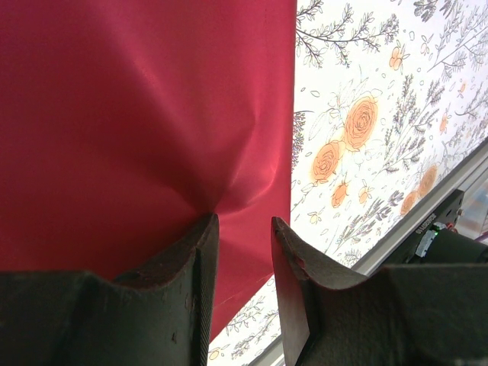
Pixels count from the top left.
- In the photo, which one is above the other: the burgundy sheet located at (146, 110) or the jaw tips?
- The burgundy sheet located at (146, 110) appears above the jaw tips in the photo.
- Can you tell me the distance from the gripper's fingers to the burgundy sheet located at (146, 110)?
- 7.0 cm in a straight line.
